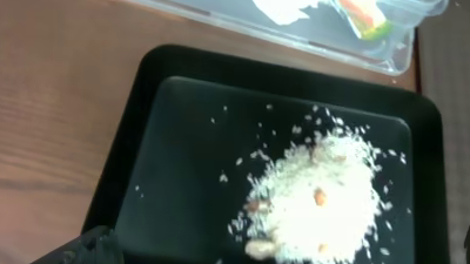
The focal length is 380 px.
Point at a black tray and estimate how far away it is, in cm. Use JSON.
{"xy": [197, 121], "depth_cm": 34.6}
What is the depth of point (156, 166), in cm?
32.2
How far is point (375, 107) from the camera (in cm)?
37.4
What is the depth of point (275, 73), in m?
0.353
